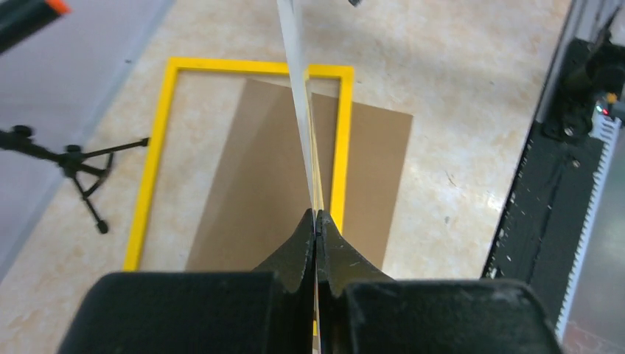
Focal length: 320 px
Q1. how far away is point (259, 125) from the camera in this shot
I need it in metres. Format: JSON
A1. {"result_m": 0.559}

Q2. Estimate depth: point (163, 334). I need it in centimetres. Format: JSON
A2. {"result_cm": 3.1}

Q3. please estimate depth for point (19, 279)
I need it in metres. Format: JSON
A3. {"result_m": 0.515}

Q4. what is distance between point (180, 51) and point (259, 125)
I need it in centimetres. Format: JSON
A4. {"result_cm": 21.8}

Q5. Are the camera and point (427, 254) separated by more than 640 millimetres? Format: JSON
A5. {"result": false}

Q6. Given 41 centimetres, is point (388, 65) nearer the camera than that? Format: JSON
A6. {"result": false}

